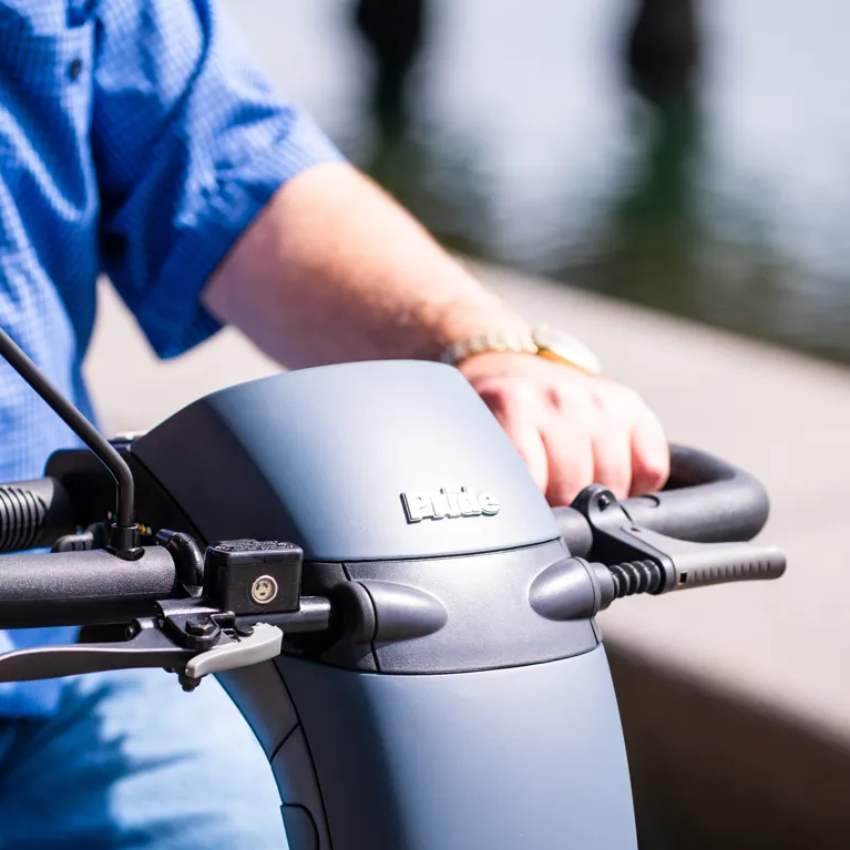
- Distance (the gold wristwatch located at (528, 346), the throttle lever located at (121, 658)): 0.45 meters
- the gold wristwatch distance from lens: 1.37 meters
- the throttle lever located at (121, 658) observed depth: 1.00 meters
